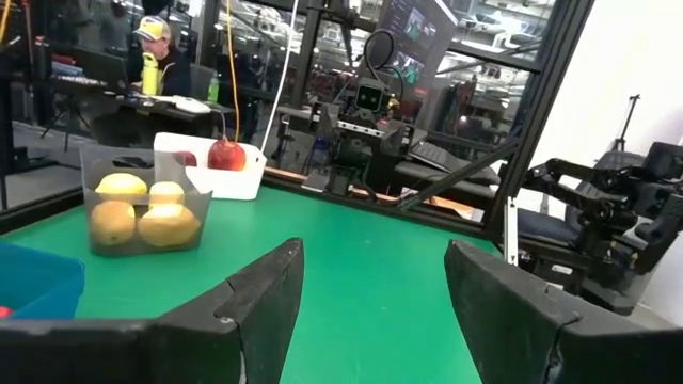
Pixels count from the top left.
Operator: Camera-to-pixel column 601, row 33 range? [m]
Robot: Around 2.54 m.
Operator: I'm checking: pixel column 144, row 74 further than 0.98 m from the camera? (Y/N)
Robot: Y.
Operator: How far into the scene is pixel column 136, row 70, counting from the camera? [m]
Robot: Around 2.13 m.
